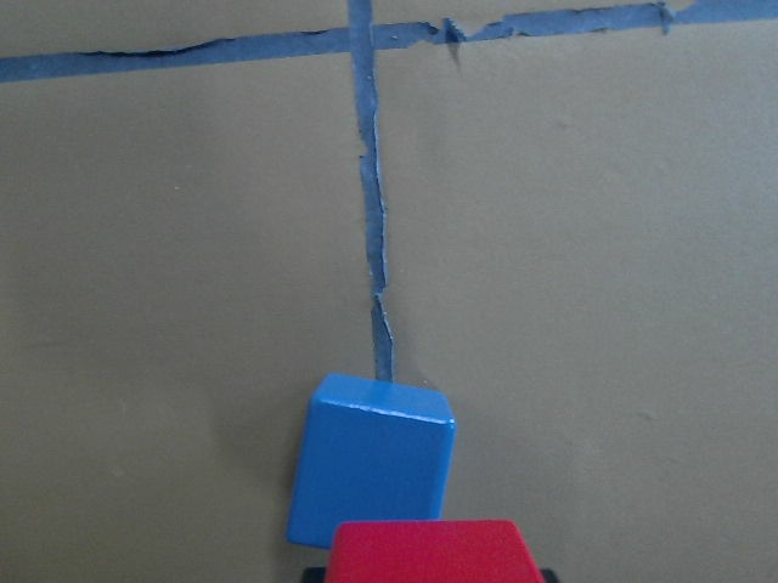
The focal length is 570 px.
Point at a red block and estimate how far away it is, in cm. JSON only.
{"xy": [415, 552], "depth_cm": 14.1}
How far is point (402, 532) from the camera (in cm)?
14.9
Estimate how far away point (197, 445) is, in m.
0.234
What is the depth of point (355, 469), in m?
0.192
